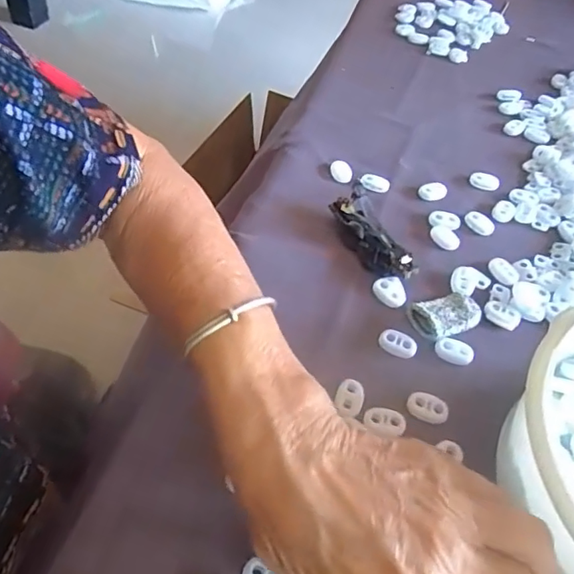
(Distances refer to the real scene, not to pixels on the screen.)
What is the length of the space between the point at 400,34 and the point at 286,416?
508 millimetres

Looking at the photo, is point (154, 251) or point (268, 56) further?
point (268, 56)

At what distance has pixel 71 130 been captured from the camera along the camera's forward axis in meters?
0.239

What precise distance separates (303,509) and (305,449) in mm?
22

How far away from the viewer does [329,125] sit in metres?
0.447

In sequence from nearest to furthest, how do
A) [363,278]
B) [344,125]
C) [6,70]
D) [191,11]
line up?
[6,70] < [363,278] < [344,125] < [191,11]

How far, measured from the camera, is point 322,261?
1.184ft

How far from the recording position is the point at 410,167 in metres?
0.427

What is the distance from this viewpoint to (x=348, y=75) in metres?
0.515

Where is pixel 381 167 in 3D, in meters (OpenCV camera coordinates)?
(0.076, -0.098, 0.425)

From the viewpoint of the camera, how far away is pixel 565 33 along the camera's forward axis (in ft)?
2.018

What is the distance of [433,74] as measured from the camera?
534 millimetres

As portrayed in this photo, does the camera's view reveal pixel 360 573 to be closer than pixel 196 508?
Yes

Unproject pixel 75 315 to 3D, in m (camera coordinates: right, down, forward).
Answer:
(-0.241, 0.031, 0.606)

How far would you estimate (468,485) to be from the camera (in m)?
0.217

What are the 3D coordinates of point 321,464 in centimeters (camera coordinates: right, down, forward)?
(1.4, 6.8, 20.7)

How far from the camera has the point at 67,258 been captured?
59.0 cm

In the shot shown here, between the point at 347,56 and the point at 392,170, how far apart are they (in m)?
0.185

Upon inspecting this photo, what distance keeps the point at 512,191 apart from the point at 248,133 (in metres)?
0.542

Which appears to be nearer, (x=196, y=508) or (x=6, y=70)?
(x=6, y=70)

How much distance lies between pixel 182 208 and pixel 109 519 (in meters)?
0.154

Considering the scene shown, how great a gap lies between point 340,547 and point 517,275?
242 millimetres

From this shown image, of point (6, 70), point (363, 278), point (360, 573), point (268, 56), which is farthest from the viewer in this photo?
point (268, 56)
